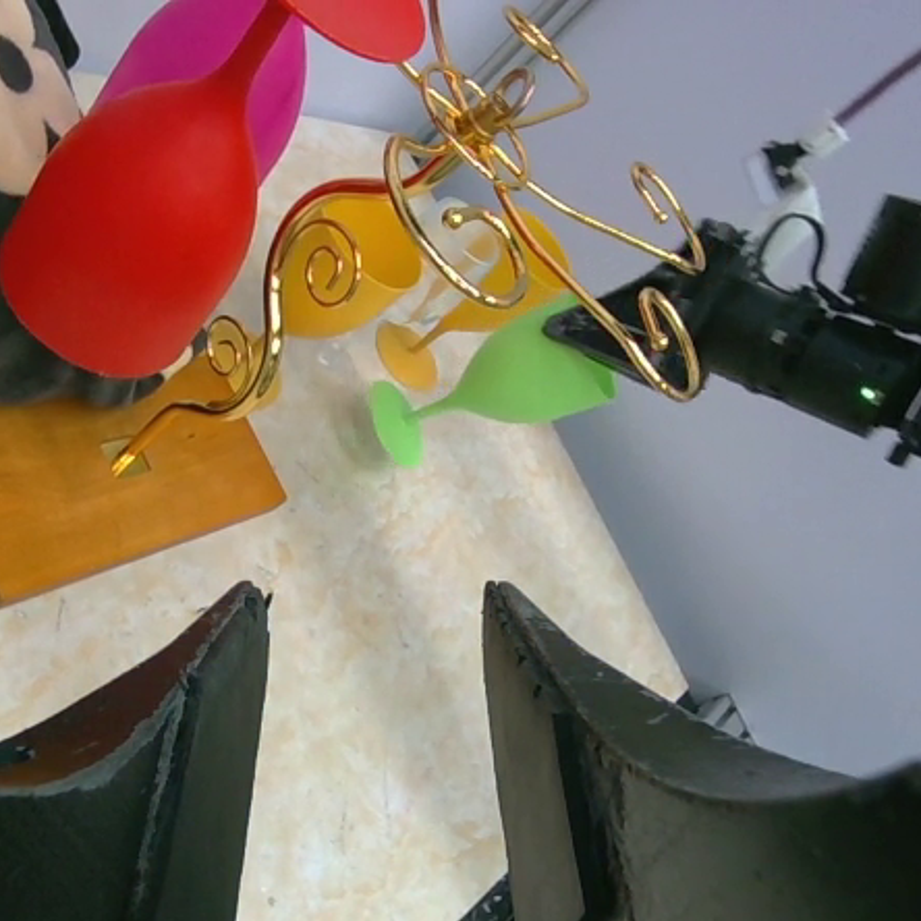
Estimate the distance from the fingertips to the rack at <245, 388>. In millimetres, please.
~282 mm
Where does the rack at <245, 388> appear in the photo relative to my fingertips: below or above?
above
